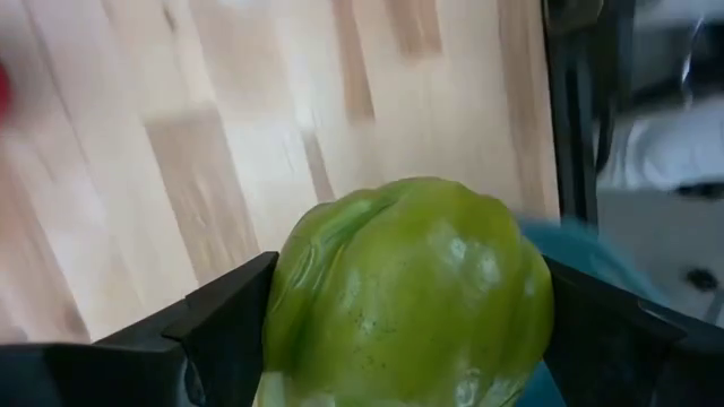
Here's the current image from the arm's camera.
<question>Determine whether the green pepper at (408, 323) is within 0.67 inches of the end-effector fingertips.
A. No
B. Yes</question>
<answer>A. No</answer>
